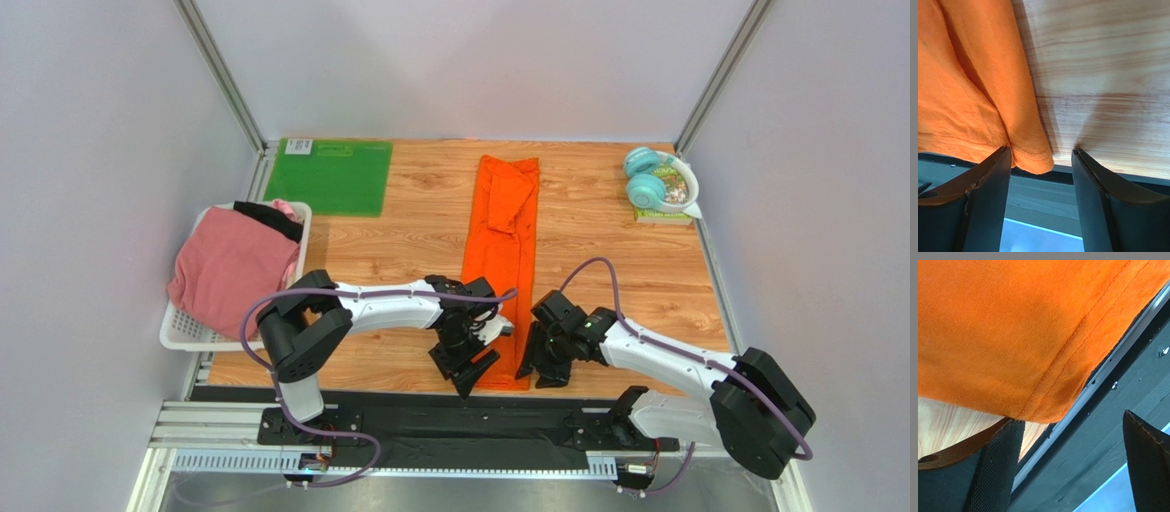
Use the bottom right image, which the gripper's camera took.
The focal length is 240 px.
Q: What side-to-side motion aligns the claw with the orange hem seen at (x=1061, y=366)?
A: Left by 0.2 in.
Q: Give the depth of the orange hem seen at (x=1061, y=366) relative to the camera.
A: About 4.5 in.
